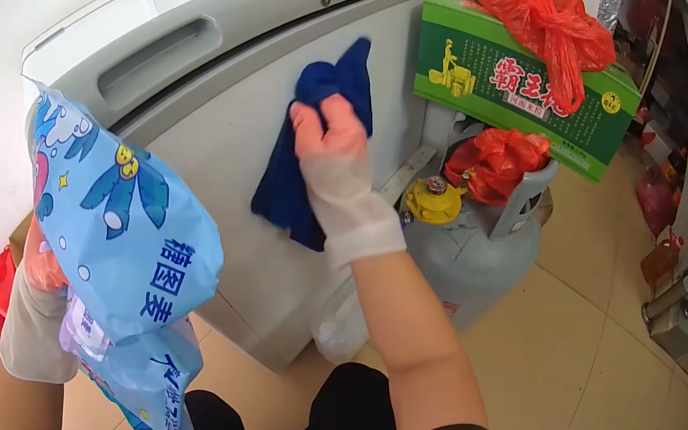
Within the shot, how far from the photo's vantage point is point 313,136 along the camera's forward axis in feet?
1.00

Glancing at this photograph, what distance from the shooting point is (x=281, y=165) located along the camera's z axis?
32.9 centimetres

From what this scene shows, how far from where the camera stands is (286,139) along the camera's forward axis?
32.1cm

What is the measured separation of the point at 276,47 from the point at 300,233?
212mm

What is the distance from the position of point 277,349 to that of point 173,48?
697 millimetres

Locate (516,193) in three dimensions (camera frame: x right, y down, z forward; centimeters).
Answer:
(25.3, -3.3, 41.5)

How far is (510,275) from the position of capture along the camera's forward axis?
20.54 inches

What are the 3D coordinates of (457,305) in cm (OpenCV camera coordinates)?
(23.3, 17.8, 59.9)

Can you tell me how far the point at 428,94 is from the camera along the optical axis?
49.1 centimetres

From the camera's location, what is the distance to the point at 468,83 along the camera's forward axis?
1.423 feet

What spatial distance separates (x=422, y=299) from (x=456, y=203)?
0.19 meters

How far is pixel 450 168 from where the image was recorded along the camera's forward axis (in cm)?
53.7

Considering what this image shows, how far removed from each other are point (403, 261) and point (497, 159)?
0.26 meters

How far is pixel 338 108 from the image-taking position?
30.7cm

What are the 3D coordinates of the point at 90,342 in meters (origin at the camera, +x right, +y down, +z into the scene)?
(-0.165, 0.085, 0.149)

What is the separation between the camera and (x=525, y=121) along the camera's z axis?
1.351 ft

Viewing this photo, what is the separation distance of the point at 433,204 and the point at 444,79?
0.653 feet
